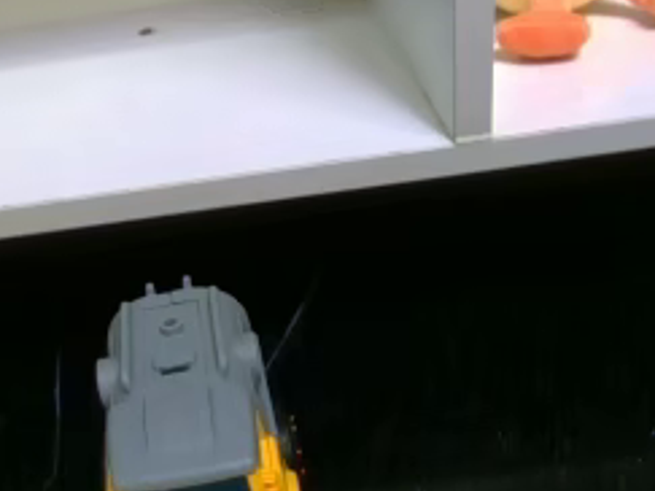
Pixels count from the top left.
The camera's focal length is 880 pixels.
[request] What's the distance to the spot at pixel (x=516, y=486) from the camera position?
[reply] 0.305 meters
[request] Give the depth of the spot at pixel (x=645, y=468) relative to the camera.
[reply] 0.309 meters
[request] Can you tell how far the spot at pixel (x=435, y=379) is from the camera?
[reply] 0.355 meters
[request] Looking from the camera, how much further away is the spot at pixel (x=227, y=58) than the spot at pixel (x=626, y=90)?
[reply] 0.064 meters
